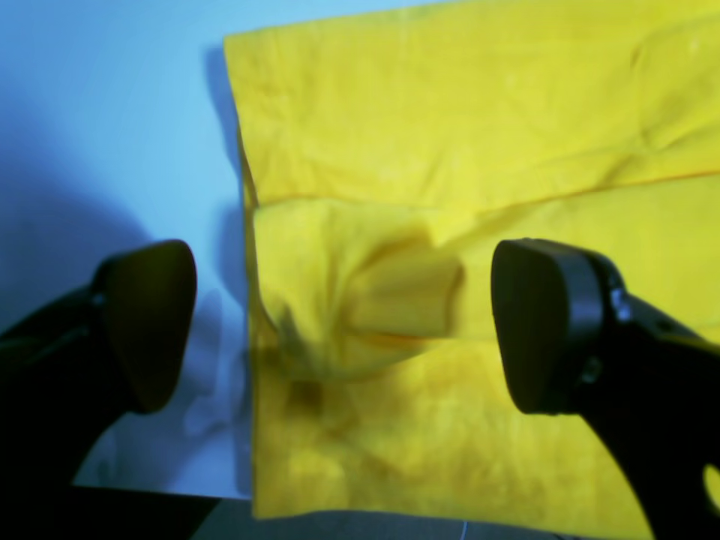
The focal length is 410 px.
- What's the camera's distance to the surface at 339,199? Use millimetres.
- 152 millimetres
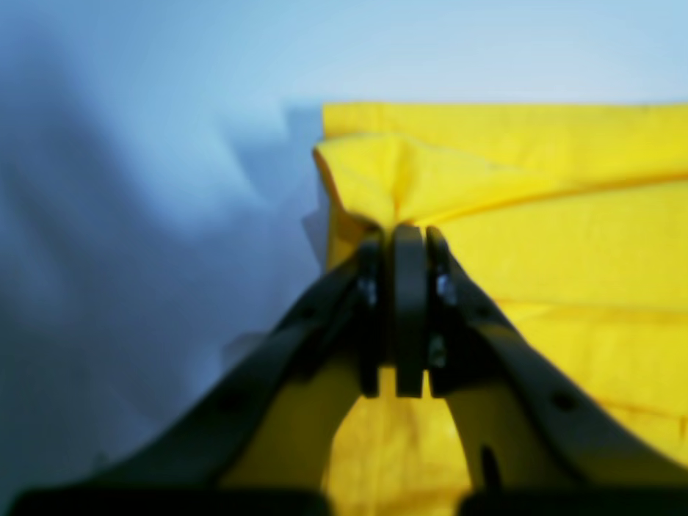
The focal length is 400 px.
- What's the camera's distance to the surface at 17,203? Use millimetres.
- 213 millimetres
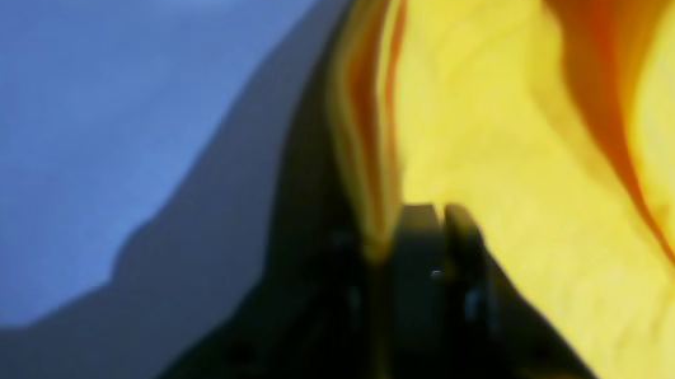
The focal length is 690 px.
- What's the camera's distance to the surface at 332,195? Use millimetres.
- 130 millimetres
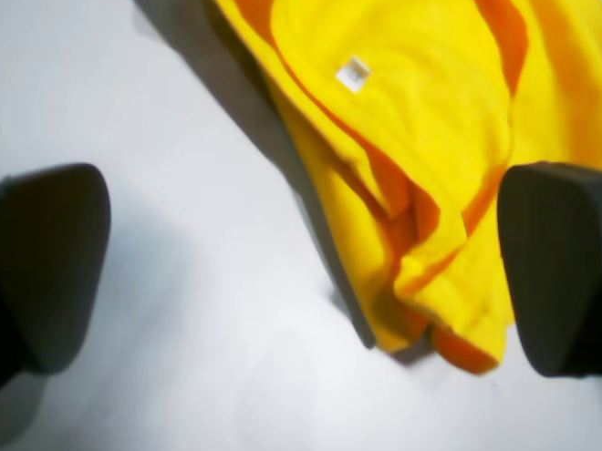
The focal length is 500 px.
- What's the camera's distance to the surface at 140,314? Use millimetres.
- 167 millimetres
